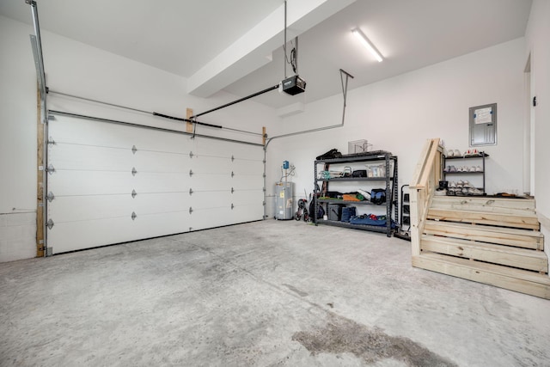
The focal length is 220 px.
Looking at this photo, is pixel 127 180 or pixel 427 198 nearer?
pixel 427 198

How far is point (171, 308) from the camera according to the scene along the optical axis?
6.88 ft

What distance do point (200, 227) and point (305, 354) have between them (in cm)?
470

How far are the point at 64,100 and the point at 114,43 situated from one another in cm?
138

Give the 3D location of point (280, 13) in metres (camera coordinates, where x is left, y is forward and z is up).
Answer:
(-0.08, 3.24, 2.50)

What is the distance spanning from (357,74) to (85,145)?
607cm

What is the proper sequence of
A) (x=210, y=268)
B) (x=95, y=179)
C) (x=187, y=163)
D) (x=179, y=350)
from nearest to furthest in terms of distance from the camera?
(x=179, y=350), (x=210, y=268), (x=95, y=179), (x=187, y=163)

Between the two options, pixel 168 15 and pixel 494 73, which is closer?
pixel 168 15

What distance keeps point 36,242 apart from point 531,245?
7139 mm

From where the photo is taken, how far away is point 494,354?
1.50m

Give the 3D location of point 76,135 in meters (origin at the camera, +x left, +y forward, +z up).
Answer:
(3.66, 4.05, 0.89)

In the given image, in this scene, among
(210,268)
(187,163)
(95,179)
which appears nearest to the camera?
(210,268)

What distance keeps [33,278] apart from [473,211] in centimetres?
617

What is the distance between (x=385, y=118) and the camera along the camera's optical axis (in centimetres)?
573

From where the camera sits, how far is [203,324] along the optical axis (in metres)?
1.86

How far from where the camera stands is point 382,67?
5102 millimetres

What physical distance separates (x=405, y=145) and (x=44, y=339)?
6553 mm

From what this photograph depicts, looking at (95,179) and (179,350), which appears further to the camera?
(95,179)

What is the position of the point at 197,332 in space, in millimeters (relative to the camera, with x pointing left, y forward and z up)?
(623, 1764, -1191)

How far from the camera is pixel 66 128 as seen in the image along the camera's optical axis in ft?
13.0

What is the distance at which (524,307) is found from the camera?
2.06 metres

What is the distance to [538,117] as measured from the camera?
2928mm

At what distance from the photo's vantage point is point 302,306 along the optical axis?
2107 millimetres
